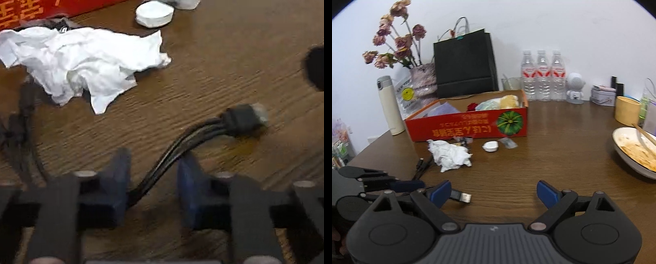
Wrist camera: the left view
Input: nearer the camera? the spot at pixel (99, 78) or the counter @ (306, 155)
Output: the counter @ (306, 155)
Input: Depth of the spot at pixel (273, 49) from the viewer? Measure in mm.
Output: around 253 mm
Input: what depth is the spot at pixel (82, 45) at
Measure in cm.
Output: around 21.3 cm
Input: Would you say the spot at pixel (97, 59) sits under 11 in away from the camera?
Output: yes
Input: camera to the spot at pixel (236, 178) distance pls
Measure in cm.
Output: around 10.5 cm
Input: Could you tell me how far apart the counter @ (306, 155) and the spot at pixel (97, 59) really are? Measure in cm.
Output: around 12.9 cm
